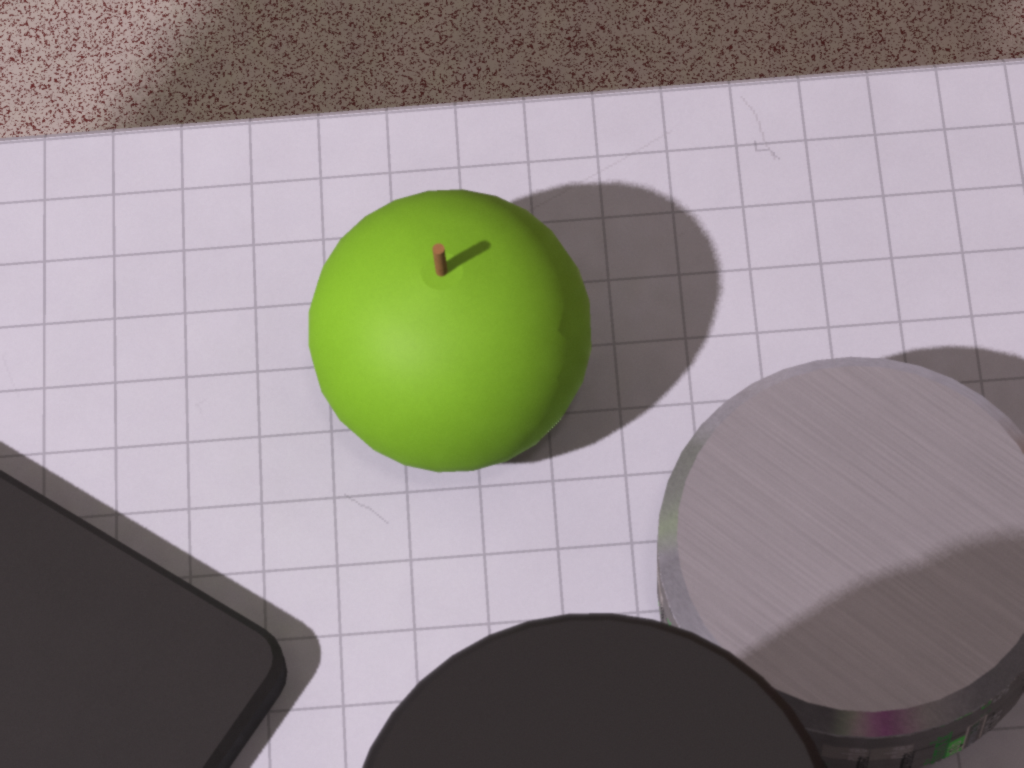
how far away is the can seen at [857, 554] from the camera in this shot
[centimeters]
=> About 60.7 centimetres
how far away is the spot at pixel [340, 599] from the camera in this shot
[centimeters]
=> About 64.6 centimetres
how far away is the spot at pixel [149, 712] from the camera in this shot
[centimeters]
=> About 62.4 centimetres
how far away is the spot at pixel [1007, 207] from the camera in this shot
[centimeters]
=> About 67.9 centimetres
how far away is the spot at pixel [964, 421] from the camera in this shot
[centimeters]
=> About 61.9 centimetres
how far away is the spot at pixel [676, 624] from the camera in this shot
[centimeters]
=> About 60.9 centimetres
